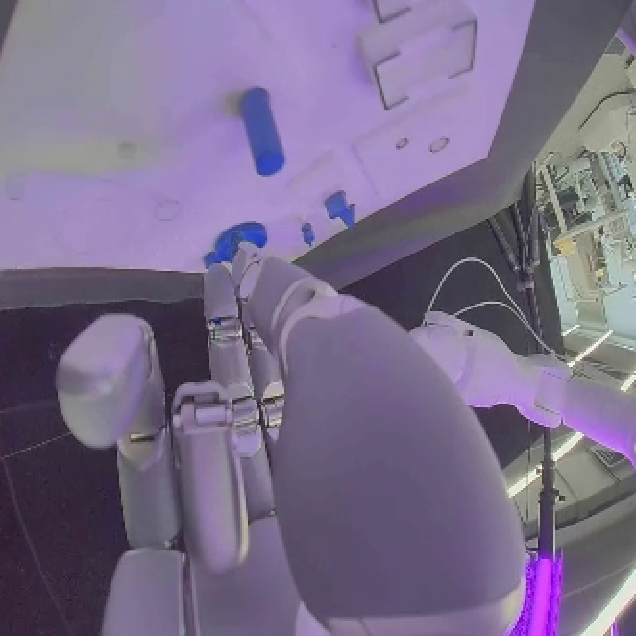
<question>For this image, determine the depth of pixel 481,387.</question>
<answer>31.8 centimeters.</answer>
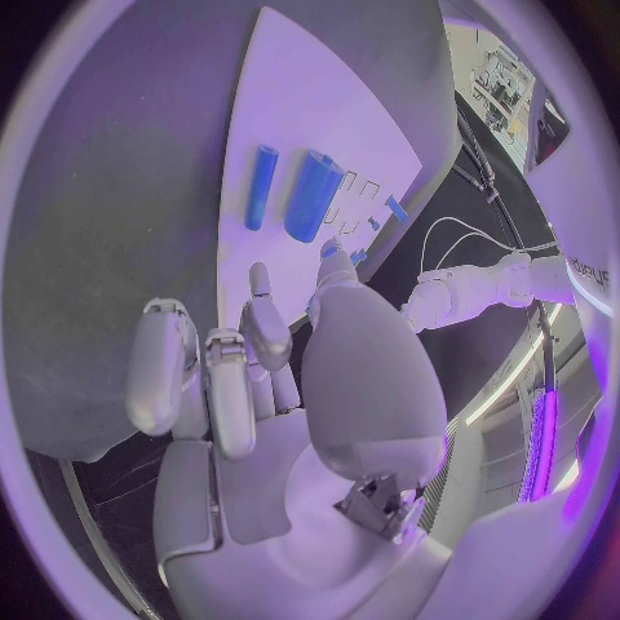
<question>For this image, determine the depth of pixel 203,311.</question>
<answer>17.3 centimeters.</answer>
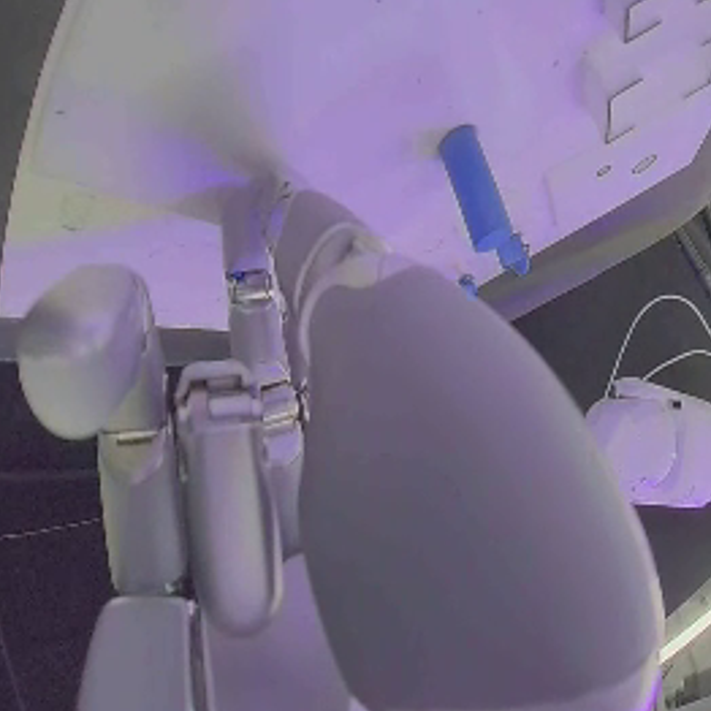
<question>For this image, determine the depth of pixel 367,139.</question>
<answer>13.4 centimeters.</answer>
